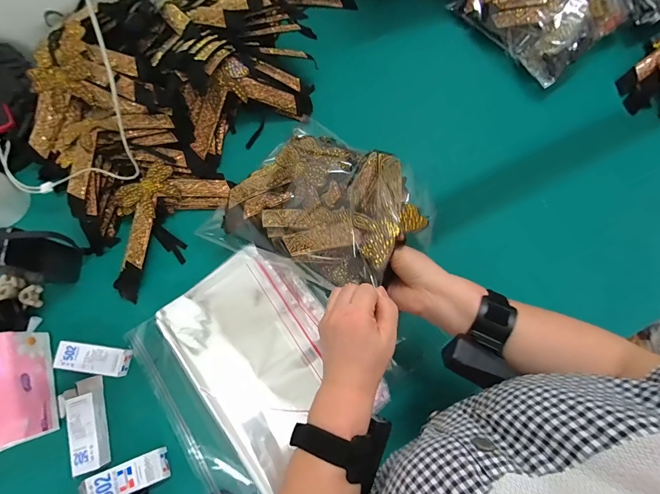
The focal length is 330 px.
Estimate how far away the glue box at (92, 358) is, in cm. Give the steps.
Endpoints: (55, 354), (129, 365)
True span: about 11.2 cm
Span in the image = sqrt((129 - 55)^2 + (365 - 354)^2) = 75 px
Depth = focal length * true span / span in the image = 330 * 11.2 / 75 = 49.3 cm
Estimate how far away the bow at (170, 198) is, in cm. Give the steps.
Endpoints: (223, 179), (128, 301)
True span: about 25.2 cm
Span in the image = sqrt((223 - 128)^2 + (301 - 179)^2) = 155 px
Depth = focal length * true span / span in the image = 330 * 25.2 / 155 = 53.7 cm
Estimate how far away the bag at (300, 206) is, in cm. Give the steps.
Endpoints: (251, 174), (426, 246)
True span: about 26.2 cm
Span in the image = sqrt((426 - 251)^2 + (246 - 174)^2) = 189 px
Depth = focal length * true span / span in the image = 330 * 26.2 / 189 = 45.7 cm
